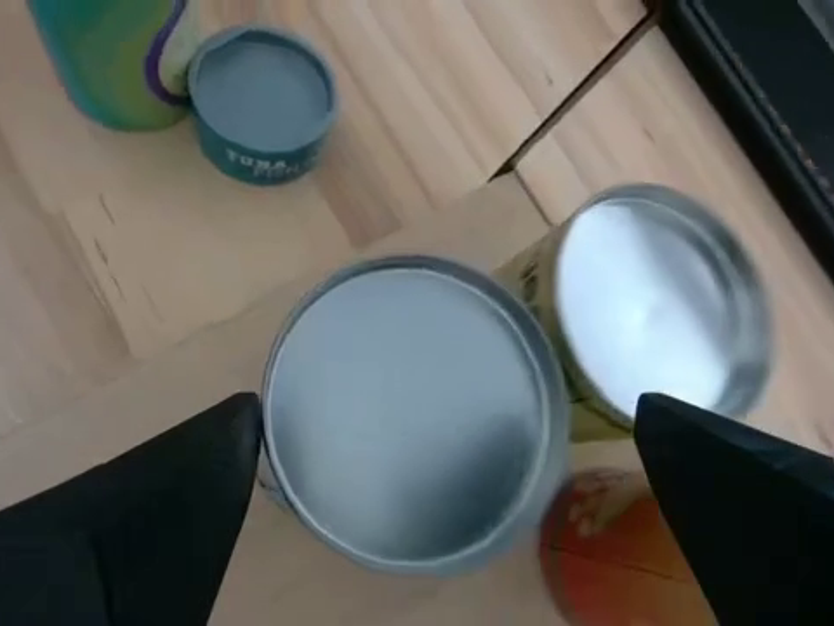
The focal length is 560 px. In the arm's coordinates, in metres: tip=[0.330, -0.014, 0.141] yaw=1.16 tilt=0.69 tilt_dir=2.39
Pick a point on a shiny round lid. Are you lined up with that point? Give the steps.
Shiny round lid: pixel (417, 418)
Going straight down, the gripper lands at: (438, 419)
Error right in the image ≈ -0.004 m
Error up in the image ≈ 0.000 m
Image right, in the arm's axes = (cos(yaw), sin(yaw)) = (cos(1.16), sin(1.16)) = (0.399, 0.917)
Image up, in the arm's axes = (-sin(yaw), cos(yaw)) = (-0.917, 0.399)
Move = error right * image right + error up * image up = -0.004 * (0.399, 0.917) + 0.000 * (-0.917, 0.399) = (-0.002, -0.004) m
New position = tip + move = (0.330, -0.014) + (-0.002, -0.004) = (0.328, -0.018) m
Distance to move = sqrt((-0.002)^2 + (-0.004)^2) = 0.004 m
Lined up (within 0.02 m)? 0.004 < 0.02, so yes
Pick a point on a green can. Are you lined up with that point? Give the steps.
Green can: pixel (120, 42)
Going straight down, the gripper lands at: (438, 419)
Error right in the image ≈ -0.096 m
Error up in the image ≈ 0.143 m
Image right, in the arm's axes = (cos(yaw), sin(yaw)) = (cos(1.16), sin(1.16)) = (0.399, 0.917)
Image up, in the arm's axes = (-sin(yaw), cos(yaw)) = (-0.917, 0.399)
Move = error right * image right + error up * image up = -0.096 * (0.399, 0.917) + 0.143 * (-0.917, 0.399) = (-0.169, -0.031) m
New position = tip + move = (0.330, -0.014) + (-0.169, -0.031) = (0.161, -0.045) m
Distance to move = sqrt((-0.169)^2 + (-0.031)^2) = 0.172 m
Lined up (within 0.02 m)? 0.172 >= 0.02, so no
